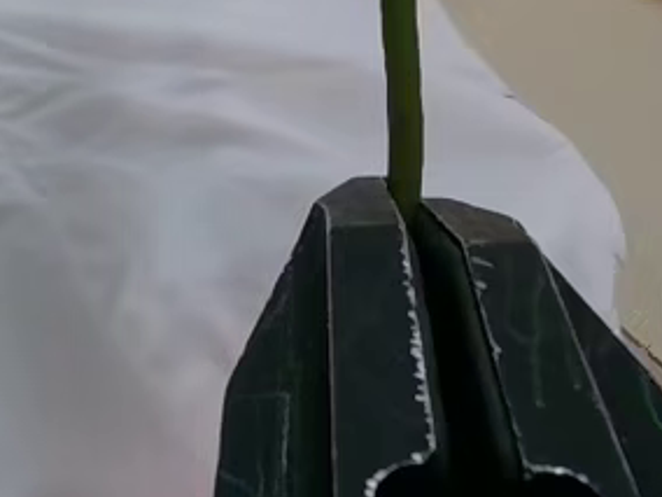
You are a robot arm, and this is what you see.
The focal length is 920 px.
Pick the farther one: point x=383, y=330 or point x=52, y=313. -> point x=52, y=313
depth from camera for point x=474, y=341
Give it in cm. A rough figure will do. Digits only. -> 7
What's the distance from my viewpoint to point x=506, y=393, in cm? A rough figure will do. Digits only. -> 6
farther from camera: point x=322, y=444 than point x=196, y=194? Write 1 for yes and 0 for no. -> 0
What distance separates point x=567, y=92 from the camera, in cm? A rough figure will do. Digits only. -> 46
